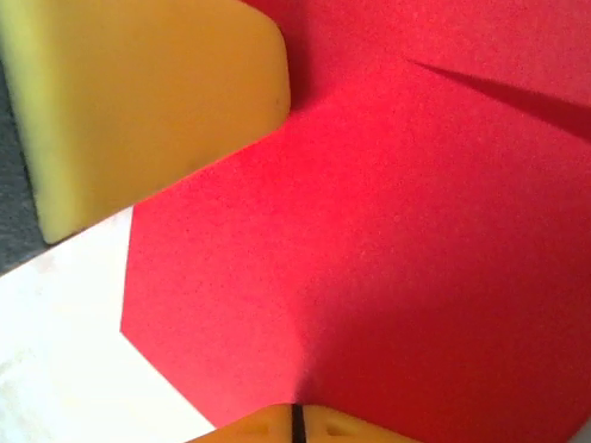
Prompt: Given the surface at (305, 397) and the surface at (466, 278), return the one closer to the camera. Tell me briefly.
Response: The surface at (466, 278), I think.

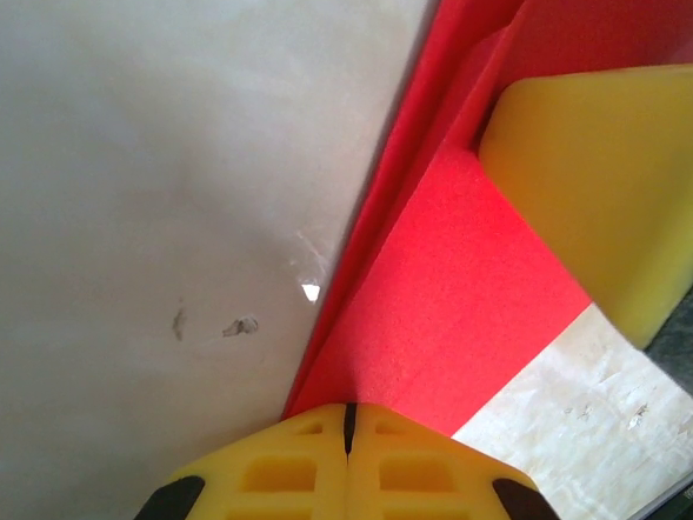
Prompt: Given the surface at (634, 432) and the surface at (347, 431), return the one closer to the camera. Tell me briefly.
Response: The surface at (347, 431), I think.

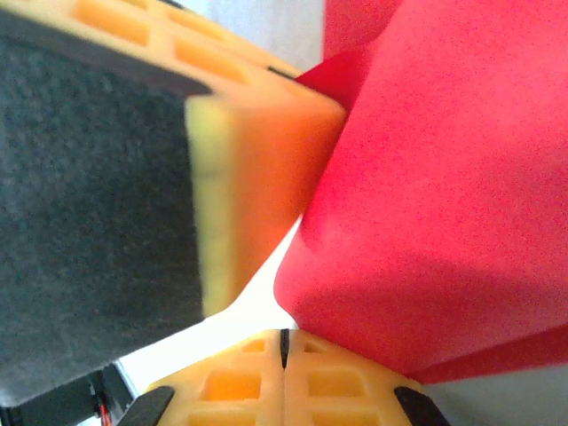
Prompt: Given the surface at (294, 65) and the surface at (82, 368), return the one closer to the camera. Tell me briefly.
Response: The surface at (82, 368), I think.

